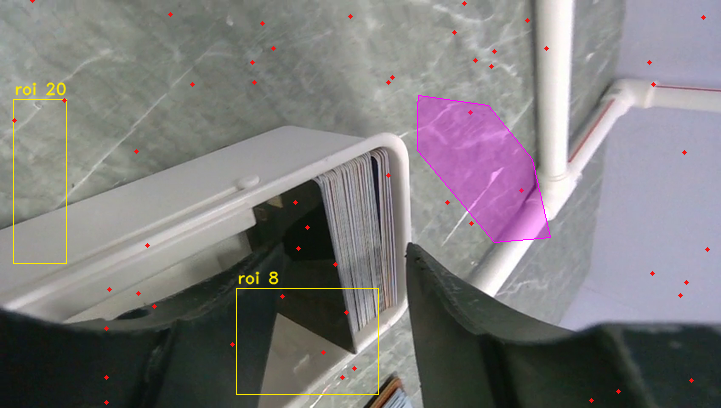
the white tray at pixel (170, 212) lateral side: left
